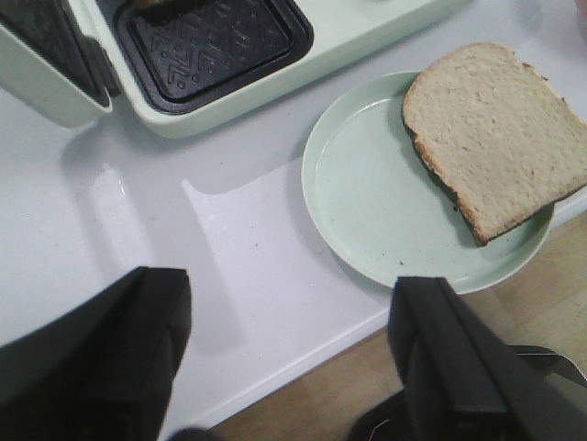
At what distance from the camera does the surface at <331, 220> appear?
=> 33.7 cm.
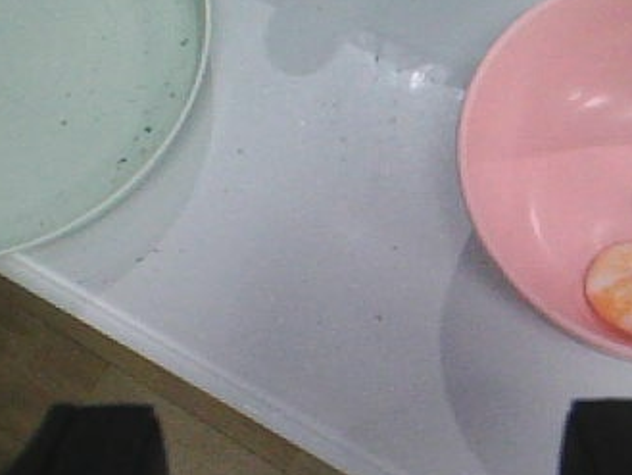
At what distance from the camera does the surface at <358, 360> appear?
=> 33.6 cm.
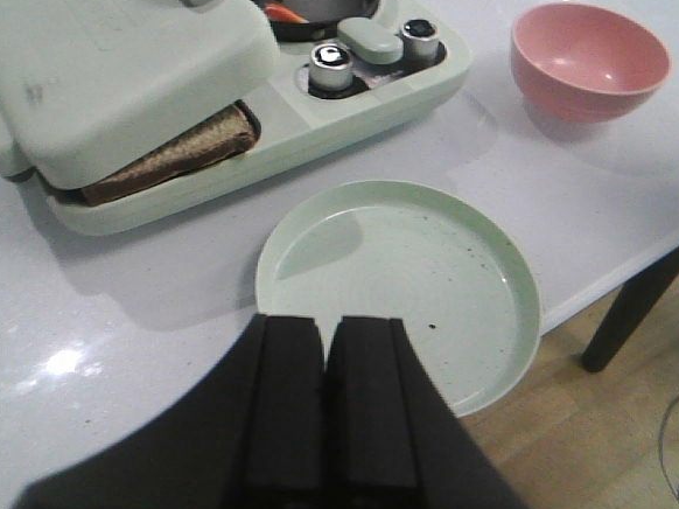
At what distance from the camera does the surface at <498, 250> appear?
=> 40.4 cm.
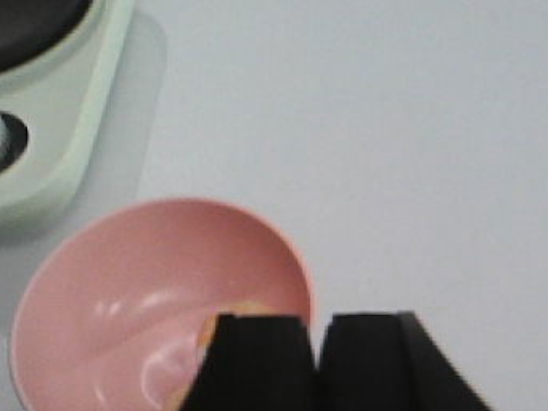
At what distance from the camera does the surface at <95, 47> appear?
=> 47.1 cm.
